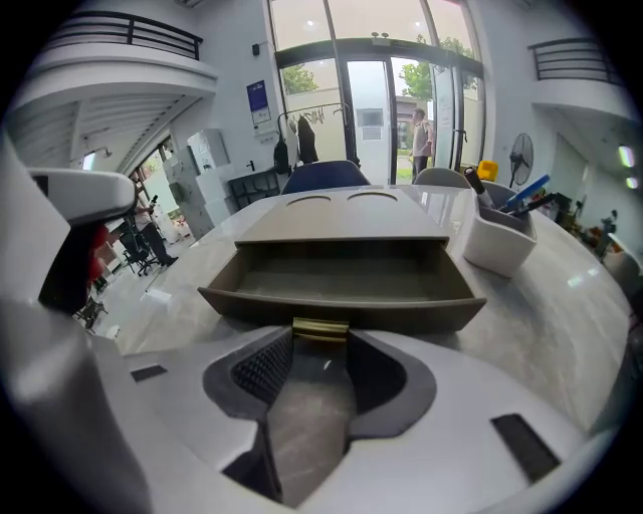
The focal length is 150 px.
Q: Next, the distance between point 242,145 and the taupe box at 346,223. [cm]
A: 284.2 cm
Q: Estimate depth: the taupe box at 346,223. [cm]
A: 15.1 cm
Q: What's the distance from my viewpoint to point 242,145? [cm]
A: 196.8 cm
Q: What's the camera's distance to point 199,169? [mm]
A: 1869 mm
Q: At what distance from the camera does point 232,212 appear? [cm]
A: 223.5 cm
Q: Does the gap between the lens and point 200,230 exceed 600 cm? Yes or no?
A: no
